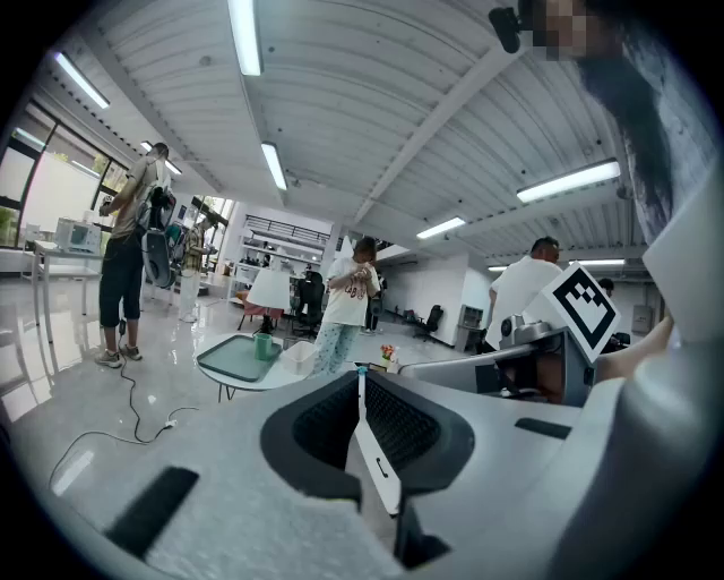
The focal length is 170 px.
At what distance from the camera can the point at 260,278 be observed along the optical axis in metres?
0.727

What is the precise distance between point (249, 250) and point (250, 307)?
2.049 metres

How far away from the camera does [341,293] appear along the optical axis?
145.8 cm

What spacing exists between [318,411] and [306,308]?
262.6 centimetres

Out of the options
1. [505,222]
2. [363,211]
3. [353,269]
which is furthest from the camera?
[363,211]

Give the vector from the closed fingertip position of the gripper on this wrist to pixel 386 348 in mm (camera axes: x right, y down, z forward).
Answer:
(194, 443, 1270)

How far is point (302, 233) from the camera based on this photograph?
185.02 inches

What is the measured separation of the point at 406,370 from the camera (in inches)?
4.11

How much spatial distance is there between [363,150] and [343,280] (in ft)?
6.195

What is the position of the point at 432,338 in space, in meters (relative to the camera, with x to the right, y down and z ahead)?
(2.171, 1.511, 4.942)

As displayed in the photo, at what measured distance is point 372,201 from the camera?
3.090 meters

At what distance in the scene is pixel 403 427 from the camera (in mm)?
69

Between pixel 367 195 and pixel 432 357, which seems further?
pixel 432 357

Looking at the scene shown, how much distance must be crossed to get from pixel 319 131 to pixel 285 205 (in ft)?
8.608

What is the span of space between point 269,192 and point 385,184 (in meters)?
2.704

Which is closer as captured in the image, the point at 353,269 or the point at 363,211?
the point at 353,269

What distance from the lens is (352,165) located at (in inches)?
91.29

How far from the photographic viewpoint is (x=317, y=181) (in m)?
2.845

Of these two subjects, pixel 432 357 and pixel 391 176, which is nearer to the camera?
pixel 391 176

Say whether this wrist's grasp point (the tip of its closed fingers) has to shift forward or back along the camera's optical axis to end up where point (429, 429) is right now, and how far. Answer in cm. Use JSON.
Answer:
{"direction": "back", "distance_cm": 5.5}

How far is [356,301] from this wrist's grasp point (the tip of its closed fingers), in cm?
137.0

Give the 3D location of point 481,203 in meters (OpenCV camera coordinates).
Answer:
(1.990, -1.437, 2.343)

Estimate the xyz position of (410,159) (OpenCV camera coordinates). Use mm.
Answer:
(595, -1620, 1786)

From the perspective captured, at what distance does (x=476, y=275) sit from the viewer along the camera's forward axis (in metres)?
4.508

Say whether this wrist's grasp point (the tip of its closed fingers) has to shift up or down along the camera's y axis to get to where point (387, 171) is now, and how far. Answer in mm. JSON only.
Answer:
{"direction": "up", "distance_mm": 1787}

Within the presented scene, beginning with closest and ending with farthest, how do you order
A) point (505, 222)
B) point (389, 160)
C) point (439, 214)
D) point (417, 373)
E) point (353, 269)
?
point (417, 373) → point (353, 269) → point (389, 160) → point (505, 222) → point (439, 214)

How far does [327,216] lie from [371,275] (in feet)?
11.031
